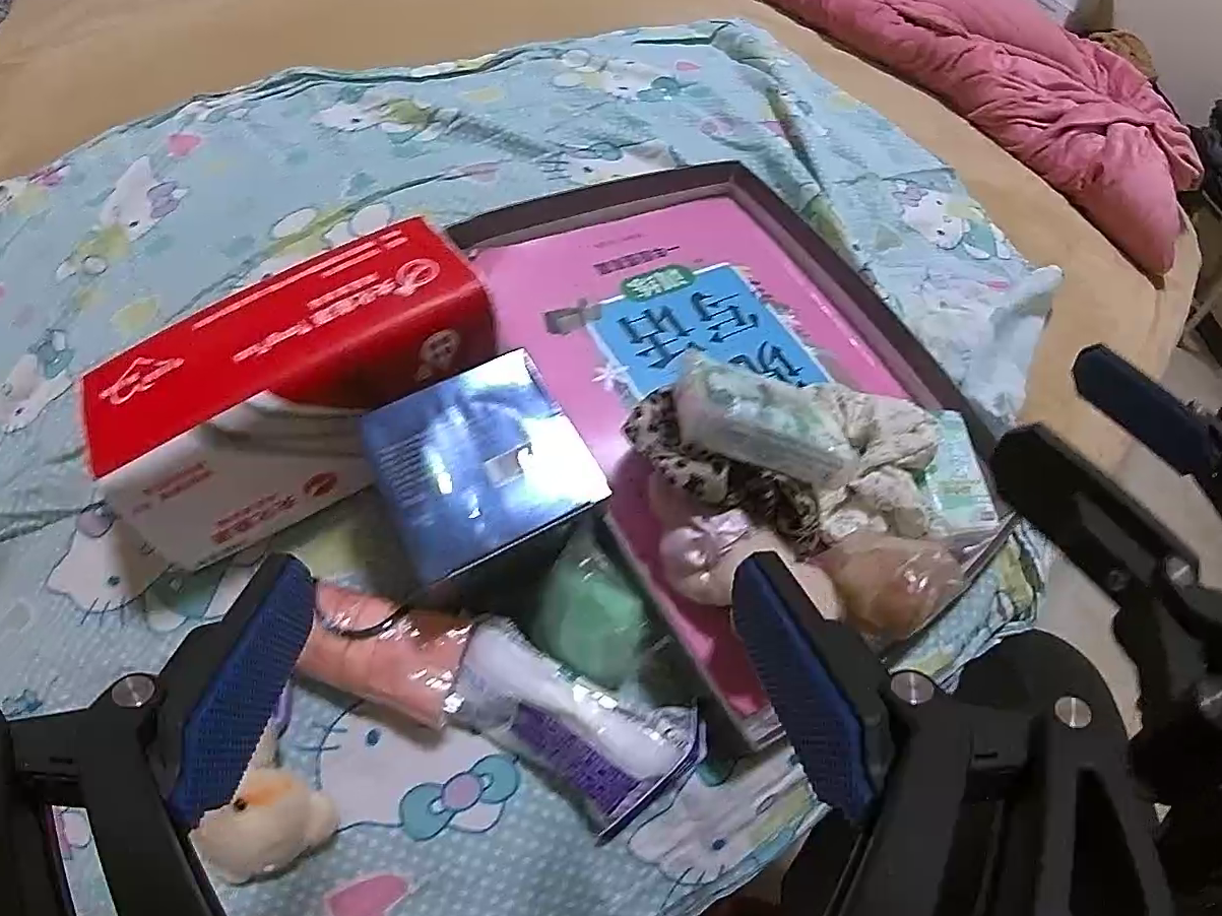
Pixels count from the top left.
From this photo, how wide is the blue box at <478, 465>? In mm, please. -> Best guess: 75 millimeters.
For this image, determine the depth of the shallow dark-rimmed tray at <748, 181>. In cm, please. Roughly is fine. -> Close to 40 centimeters.
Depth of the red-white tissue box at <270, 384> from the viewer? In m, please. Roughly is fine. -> Around 0.22 meters.
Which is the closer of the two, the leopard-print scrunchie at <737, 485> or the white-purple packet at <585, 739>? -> The white-purple packet, by the look of it.
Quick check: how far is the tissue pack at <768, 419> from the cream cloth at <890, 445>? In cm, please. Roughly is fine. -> I'd say 9 centimeters.
